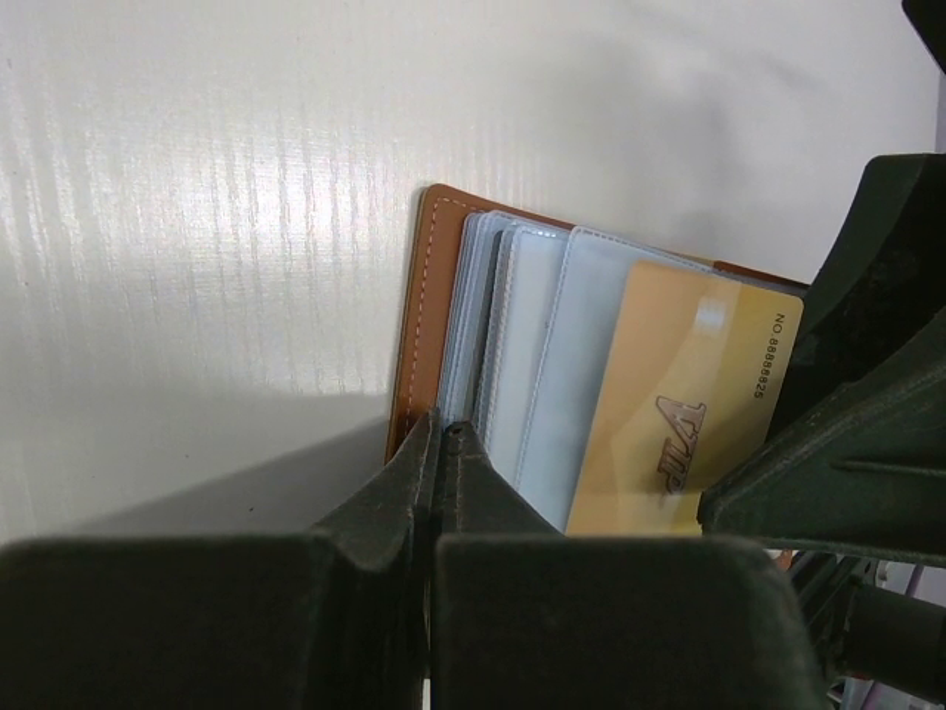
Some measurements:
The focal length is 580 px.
Can you tell me the distance from the gripper's fingers to the tan-gold credit card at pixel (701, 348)? Measure in centimetres.
7.1 cm
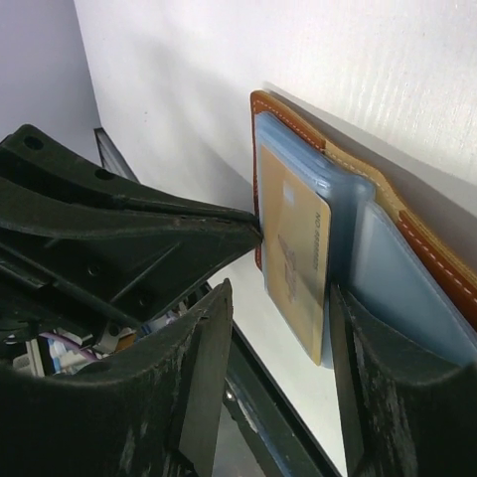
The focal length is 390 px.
Can you tell me the distance from the gripper's fingers to the tan-gold credit card? Measure in centimetres.
3.0 cm
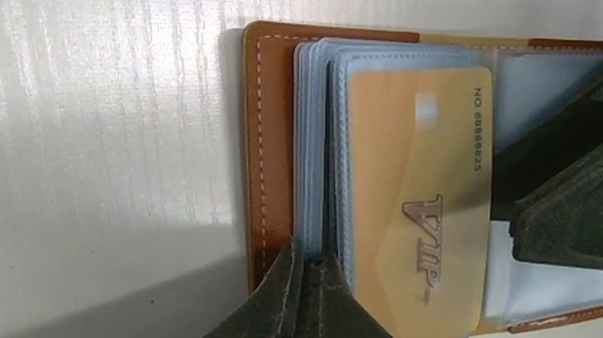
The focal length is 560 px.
Can you tell me the distance from the gripper's fingers to the tan-gold credit card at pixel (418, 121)? Measure in centimetres.
4.9 cm
